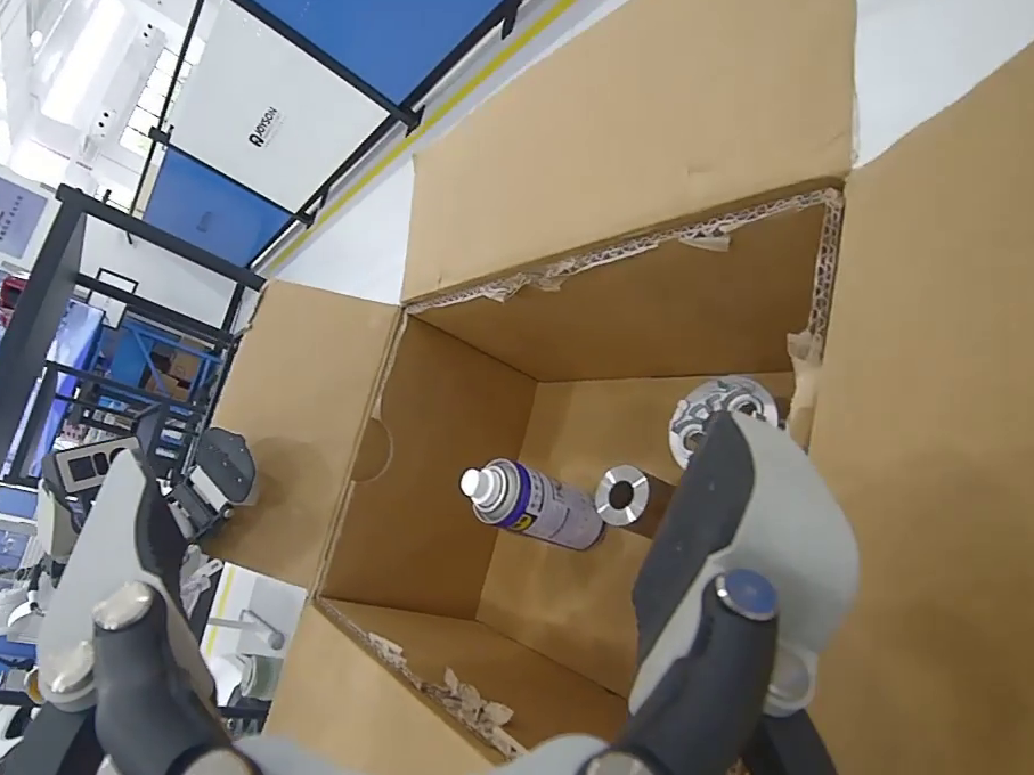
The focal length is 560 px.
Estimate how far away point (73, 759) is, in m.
0.073
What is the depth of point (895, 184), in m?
0.159
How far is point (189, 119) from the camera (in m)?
3.084
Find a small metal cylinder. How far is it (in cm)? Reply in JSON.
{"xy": [631, 500], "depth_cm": 34.1}
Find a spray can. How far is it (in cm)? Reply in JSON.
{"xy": [510, 496], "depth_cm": 34.2}
